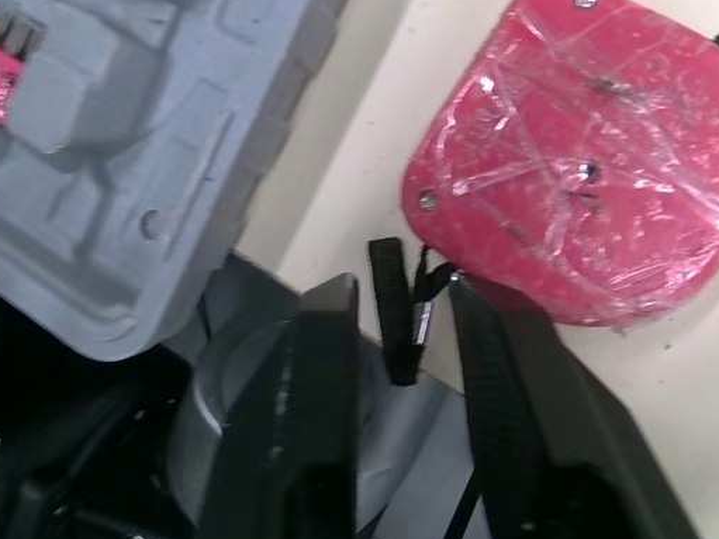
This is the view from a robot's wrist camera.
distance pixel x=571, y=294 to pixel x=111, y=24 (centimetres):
12
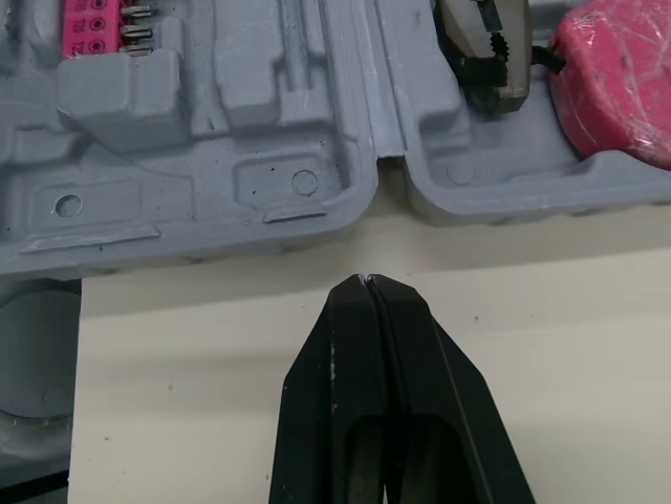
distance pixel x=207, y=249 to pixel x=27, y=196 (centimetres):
6
